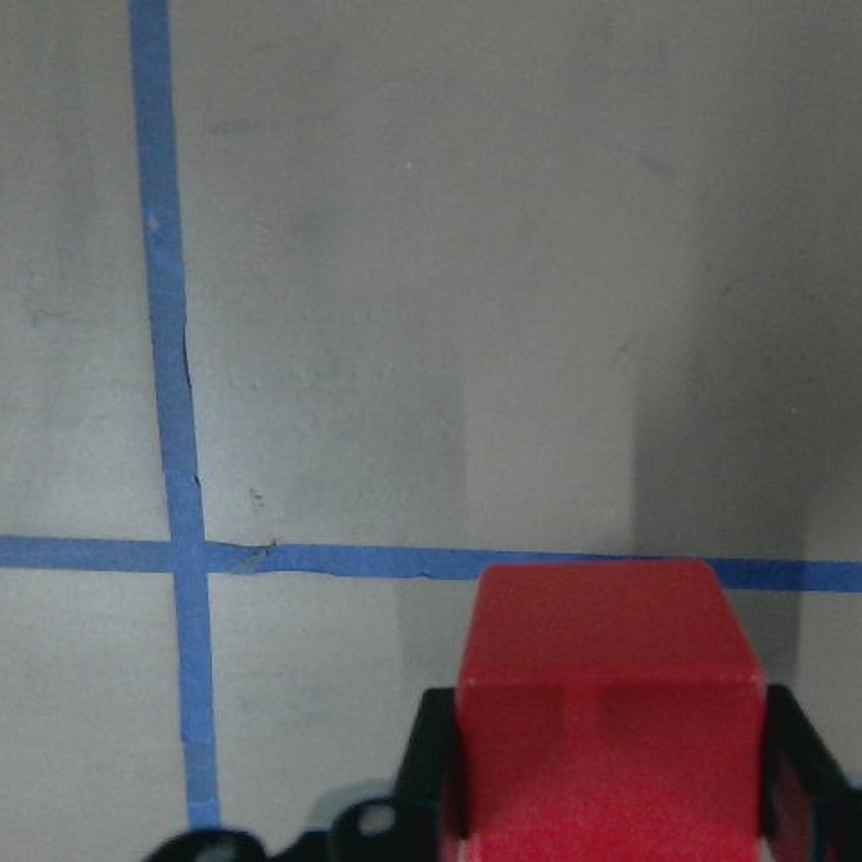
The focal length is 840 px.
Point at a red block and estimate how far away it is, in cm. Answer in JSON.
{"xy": [613, 683], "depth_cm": 13.2}
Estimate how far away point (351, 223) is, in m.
0.22
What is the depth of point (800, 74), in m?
0.21
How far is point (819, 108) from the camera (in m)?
0.22
